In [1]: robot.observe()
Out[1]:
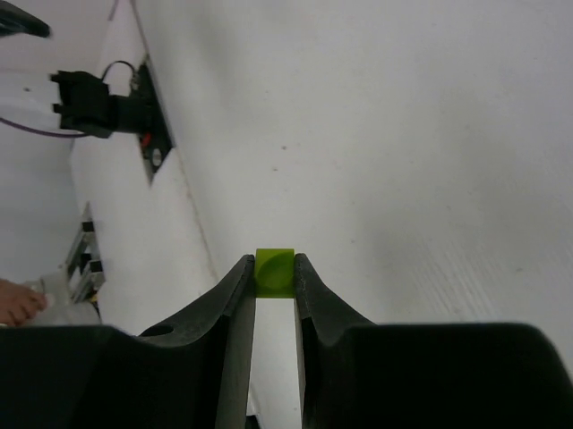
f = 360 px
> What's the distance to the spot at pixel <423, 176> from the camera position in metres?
0.262
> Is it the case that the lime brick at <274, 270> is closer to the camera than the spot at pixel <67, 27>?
yes
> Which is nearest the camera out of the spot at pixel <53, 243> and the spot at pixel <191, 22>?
spot at pixel <191, 22>
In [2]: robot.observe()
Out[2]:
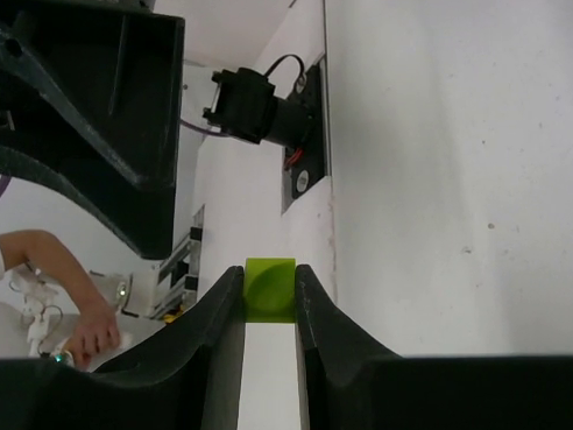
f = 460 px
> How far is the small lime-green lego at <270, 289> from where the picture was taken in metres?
0.146
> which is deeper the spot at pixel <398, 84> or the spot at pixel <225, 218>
spot at pixel <225, 218>
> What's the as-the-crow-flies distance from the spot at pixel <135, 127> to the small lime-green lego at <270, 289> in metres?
0.078
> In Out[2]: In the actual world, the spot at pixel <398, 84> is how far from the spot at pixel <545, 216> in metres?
0.225
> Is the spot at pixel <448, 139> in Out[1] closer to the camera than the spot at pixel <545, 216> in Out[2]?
yes
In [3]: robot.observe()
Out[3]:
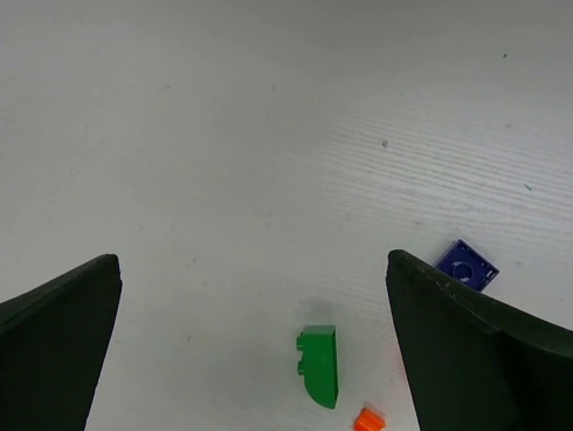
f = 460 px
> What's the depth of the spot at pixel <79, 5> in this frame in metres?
0.382
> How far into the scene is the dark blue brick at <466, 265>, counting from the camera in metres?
0.308
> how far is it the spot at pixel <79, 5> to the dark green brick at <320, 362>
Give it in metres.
0.349
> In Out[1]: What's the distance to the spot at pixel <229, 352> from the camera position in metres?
0.077
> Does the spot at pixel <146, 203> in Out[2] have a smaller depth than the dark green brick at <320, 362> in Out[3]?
yes
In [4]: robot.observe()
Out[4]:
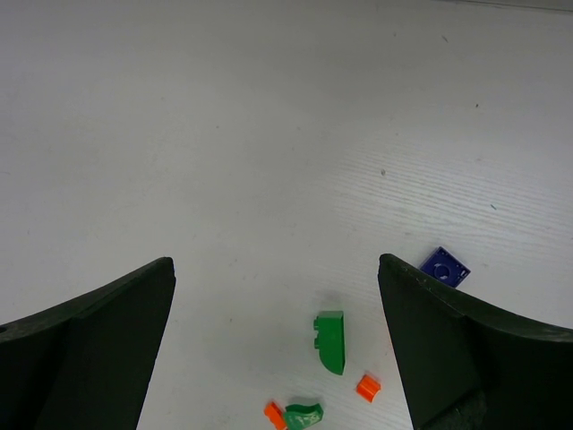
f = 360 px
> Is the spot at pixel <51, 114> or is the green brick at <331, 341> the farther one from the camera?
spot at pixel <51, 114>
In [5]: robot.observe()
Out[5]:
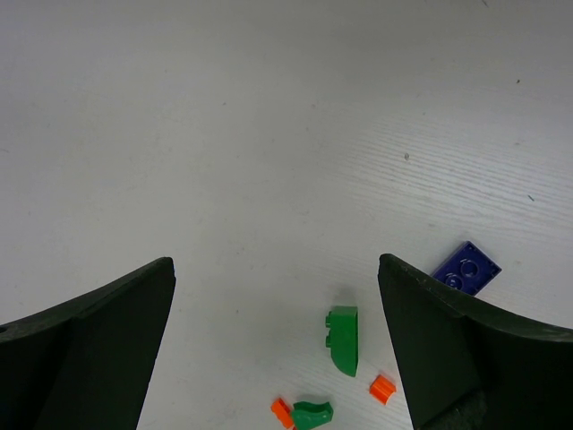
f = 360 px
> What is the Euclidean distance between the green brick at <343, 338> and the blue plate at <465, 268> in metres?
0.109
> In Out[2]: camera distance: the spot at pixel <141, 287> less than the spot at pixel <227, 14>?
no
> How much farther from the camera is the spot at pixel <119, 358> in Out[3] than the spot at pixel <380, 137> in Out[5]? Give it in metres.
0.059
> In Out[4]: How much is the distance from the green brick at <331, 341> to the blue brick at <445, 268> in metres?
0.115
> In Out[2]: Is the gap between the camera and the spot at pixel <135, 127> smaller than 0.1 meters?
no
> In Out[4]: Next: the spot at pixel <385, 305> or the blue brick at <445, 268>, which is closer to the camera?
spot at pixel <385, 305>
